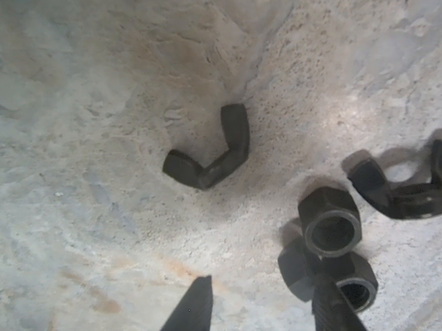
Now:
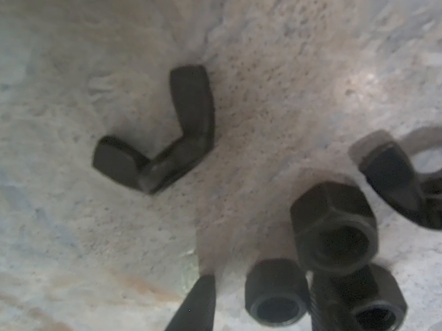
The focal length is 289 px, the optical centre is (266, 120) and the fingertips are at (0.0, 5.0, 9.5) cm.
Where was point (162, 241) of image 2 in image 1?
[201, 231]
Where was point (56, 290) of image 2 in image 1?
[114, 271]
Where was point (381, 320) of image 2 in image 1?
[360, 297]
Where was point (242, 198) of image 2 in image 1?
[263, 198]
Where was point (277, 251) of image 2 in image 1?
[287, 241]
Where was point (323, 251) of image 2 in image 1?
[320, 236]
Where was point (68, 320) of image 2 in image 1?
[119, 299]
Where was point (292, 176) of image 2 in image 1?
[299, 182]
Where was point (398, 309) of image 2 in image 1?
[370, 285]
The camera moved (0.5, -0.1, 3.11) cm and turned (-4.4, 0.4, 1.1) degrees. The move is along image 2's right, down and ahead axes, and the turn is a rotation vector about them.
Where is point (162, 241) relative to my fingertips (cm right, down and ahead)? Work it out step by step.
Same point in image 1: (201, 231)
Lens distortion: small
With the camera's turn undone = (201, 231) rotated by (4.4, -0.4, -1.1) degrees = (202, 208)
Parallax in x = 202 - 162 = 40 px
Pixels from centre = 202 - 266 = -64 px
Depth = (focal length * move right - pixels from centre * move ahead) / parallax = (289 * 0.5 - (-64) * 3.11) / 40 = (144.5 - (-199.04)) / 40 = 343.54 / 40 = 8.6 cm
Right of the camera: about -3.1 cm
Down from the camera: about 3.4 cm
Offset = (right, down, depth) - fingertips = (-3.1, 3.4, 8.6) - (0.0, 5.0, 9.5) = (-3.1, -1.6, -0.9) cm
Between the fingers? no
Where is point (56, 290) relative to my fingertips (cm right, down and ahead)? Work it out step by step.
Same point in image 1: (114, 271)
Lens distortion: small
With the camera's turn undone = (114, 271) rotated by (4.4, -0.4, -1.1) degrees = (120, 247)
Parallax in x = 120 - 56 = 64 px
Pixels from centre = 120 - 266 = -146 px
Depth = (focal length * move right - pixels from centre * move ahead) / parallax = (289 * 0.5 - (-146) * 3.11) / 64 = (144.5 - (-454.06)) / 64 = 598.56 / 64 = 9.4 cm
Right of the camera: about -6.8 cm
Down from the camera: about 5.2 cm
Offset = (right, down, depth) - fingertips = (-6.8, 5.2, 9.4) - (0.0, 5.0, 9.5) = (-6.8, 0.2, -0.1) cm
Between the fingers? no
